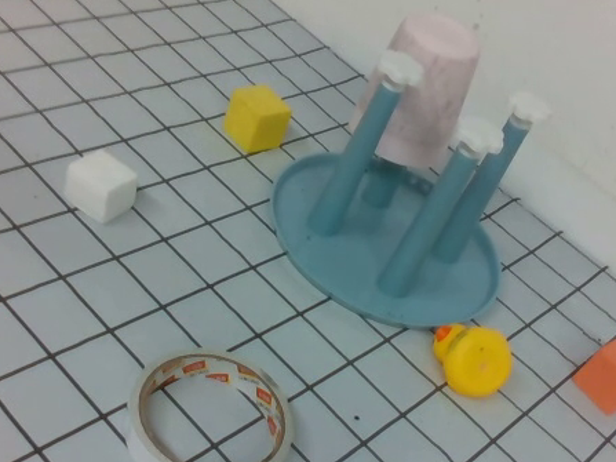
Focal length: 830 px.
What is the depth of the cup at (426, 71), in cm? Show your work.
Real size ≈ 10.1 cm
Edge pixels: (397, 162), (445, 17)
Size in pixels = √((445 - 397)² + (162 - 17)²) = 153 px
Distance = focal length · real size / size in pixels = 830 · 10.1 / 153 = 54.8 cm
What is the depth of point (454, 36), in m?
0.547
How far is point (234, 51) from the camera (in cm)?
76.1
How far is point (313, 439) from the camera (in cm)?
48.9
